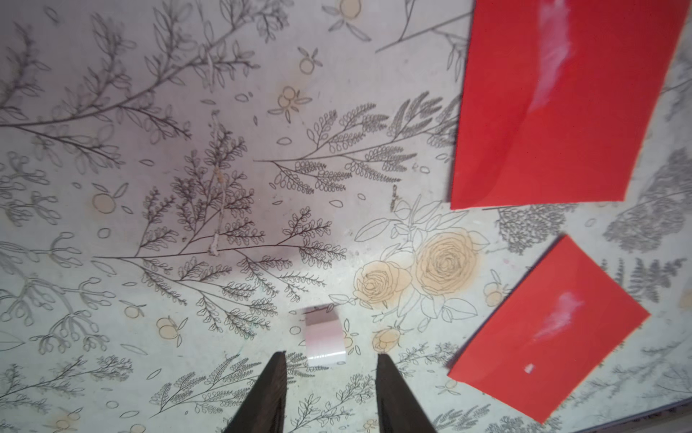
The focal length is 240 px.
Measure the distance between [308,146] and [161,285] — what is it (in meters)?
0.096

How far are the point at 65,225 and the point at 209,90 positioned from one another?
0.276 feet

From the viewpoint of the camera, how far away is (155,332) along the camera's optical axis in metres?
0.127

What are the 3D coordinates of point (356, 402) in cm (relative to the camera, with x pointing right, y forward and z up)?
(1.3, 15.8, -10.8)

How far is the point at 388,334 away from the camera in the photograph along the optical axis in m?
0.143

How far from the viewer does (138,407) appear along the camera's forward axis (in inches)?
5.54

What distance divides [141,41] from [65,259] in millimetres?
95

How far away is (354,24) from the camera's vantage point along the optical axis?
0.094m

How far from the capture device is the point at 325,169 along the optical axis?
109 millimetres

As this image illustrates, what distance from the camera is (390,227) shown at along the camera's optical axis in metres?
0.122

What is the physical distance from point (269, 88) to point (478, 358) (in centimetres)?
18.6

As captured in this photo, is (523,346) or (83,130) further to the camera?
(523,346)

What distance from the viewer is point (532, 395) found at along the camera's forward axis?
0.172 meters

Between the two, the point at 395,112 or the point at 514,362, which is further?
the point at 514,362

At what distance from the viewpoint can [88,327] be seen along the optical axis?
0.121 m

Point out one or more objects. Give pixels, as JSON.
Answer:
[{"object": "small white cap", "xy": [325, 341]}]

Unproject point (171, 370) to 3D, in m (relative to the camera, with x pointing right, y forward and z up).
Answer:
(-0.093, 0.135, -0.076)

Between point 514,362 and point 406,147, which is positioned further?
point 514,362
